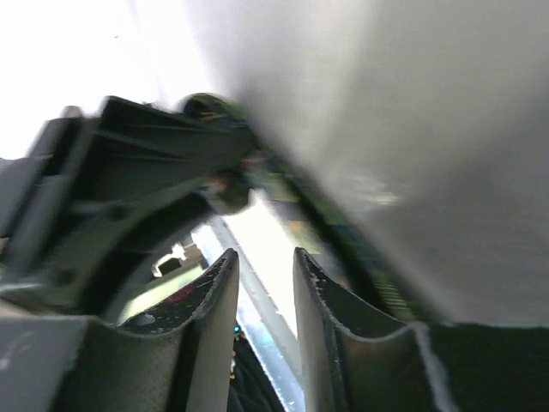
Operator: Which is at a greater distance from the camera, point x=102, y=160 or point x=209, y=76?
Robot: Point x=209, y=76
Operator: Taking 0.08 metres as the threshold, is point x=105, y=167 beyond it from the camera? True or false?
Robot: True
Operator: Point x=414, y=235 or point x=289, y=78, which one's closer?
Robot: Point x=414, y=235
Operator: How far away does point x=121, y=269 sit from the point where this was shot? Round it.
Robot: 0.18 metres
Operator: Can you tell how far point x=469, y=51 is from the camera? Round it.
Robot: 0.06 metres
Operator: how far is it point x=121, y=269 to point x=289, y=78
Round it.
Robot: 0.13 metres
